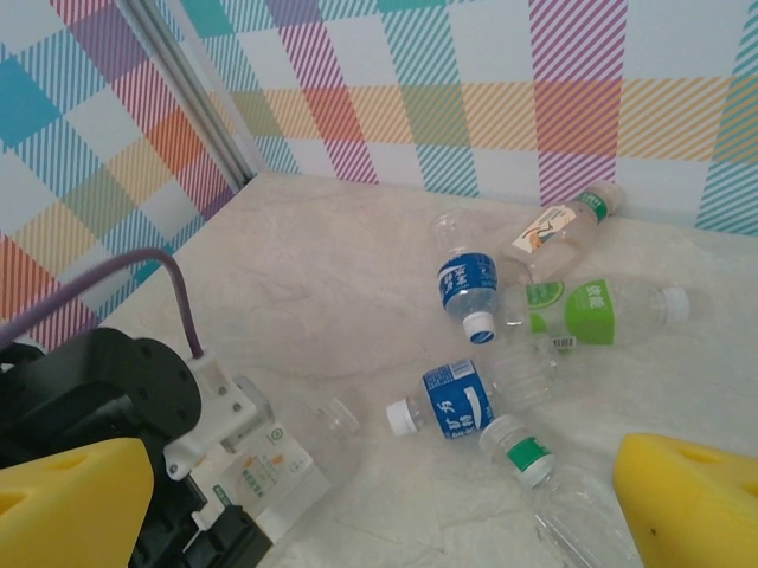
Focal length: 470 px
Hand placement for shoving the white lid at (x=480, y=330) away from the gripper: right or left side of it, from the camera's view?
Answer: left
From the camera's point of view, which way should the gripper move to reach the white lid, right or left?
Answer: right
